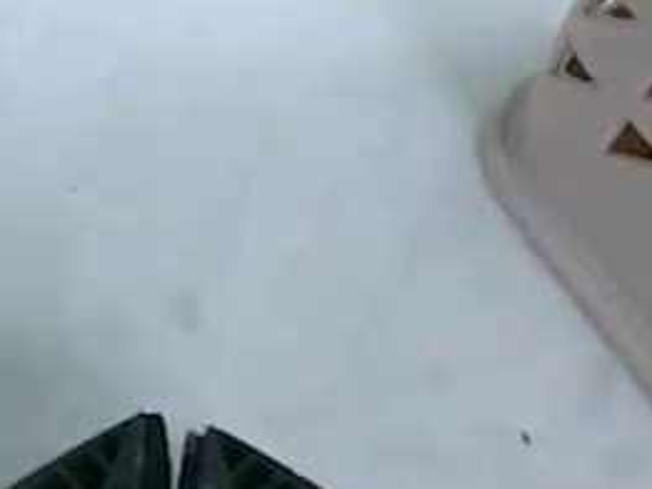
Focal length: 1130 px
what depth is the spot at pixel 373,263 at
20.3 centimeters
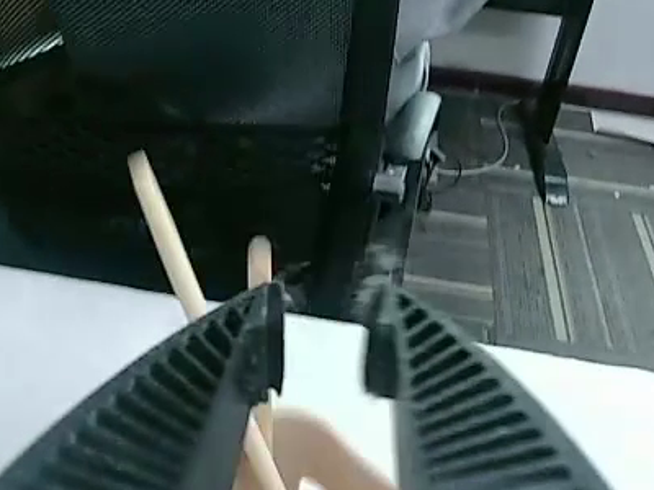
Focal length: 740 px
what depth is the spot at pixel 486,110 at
210.0 centimeters
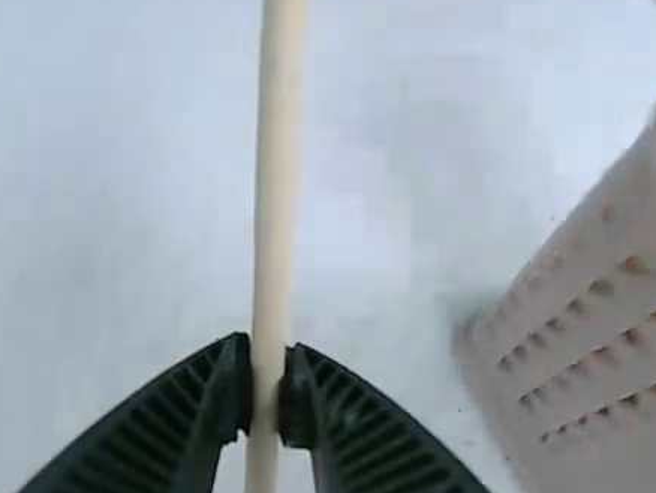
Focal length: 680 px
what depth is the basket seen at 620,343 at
19.9 centimeters
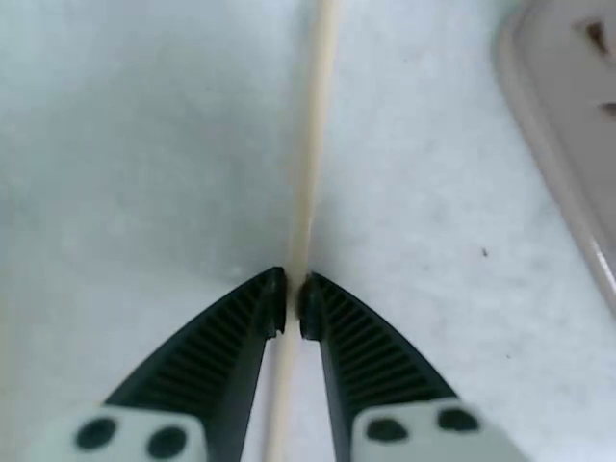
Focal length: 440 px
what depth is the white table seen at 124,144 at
11.8 centimeters
